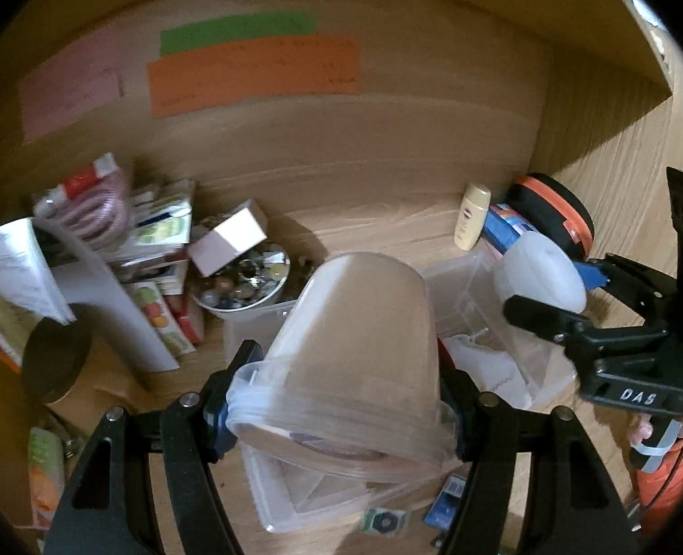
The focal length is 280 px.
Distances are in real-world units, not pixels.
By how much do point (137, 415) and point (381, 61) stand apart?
328 millimetres

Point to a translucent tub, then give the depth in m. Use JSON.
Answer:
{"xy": [354, 342], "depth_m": 0.071}

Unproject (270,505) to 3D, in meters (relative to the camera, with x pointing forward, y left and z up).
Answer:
(0.111, 0.039, -0.126)

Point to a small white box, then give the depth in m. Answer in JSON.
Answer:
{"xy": [229, 243], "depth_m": 0.233}

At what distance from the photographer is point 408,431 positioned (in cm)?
5.7

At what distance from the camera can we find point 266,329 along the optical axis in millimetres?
221

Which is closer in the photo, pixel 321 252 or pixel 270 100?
pixel 270 100

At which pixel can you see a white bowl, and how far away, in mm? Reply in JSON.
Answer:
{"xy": [241, 286], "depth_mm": 247}

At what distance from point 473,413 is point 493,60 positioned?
392 millimetres

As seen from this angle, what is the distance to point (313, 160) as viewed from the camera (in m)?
0.280

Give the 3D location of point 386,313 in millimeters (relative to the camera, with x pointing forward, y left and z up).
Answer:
(79, -13, -10)

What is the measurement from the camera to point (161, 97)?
0.178 m

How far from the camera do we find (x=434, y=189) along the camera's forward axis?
1.165ft

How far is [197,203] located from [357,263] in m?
0.245

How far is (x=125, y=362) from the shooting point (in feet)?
0.682

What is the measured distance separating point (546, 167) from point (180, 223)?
49.9 centimetres

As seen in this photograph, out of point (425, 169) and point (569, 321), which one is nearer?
point (569, 321)

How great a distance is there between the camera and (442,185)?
0.354 metres

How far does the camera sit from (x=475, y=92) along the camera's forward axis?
0.266 meters

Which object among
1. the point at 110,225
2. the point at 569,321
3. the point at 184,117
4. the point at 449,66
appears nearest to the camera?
the point at 569,321
